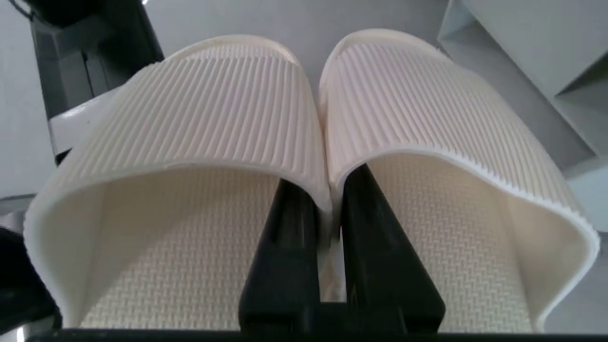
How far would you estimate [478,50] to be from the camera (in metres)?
0.645

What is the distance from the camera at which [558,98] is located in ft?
1.877

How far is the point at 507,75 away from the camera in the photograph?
0.611 meters

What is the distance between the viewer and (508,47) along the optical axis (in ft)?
1.830
